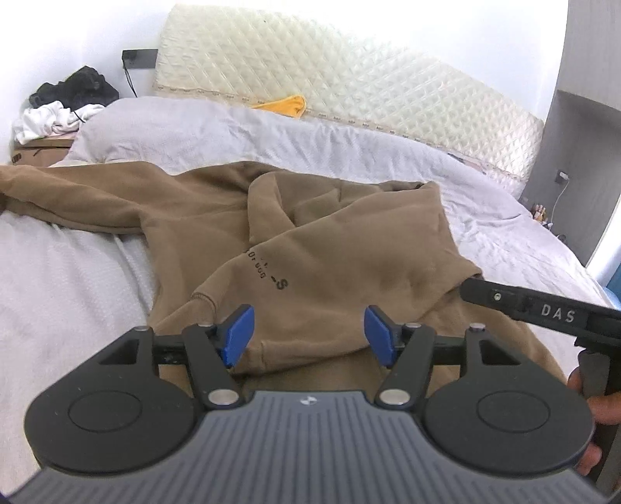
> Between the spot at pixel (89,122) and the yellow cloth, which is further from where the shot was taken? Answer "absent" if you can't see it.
The yellow cloth lies farther out.
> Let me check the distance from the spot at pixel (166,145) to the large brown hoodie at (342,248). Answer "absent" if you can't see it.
My estimate is 532 millimeters.
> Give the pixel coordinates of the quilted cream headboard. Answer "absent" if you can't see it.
(369,89)
